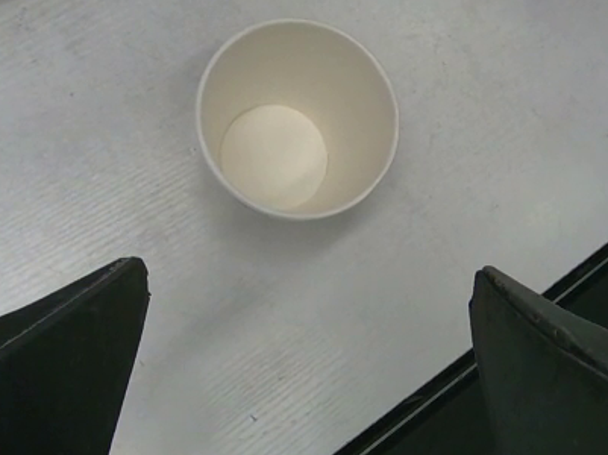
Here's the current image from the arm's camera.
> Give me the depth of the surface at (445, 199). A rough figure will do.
36 cm
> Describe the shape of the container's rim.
The rim is round.
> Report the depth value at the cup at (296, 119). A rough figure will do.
35 cm
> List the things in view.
A pale cup on a light grey surface, two dark gripper fingers, and a black area with an edge at the lower right.
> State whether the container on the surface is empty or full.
It is empty.
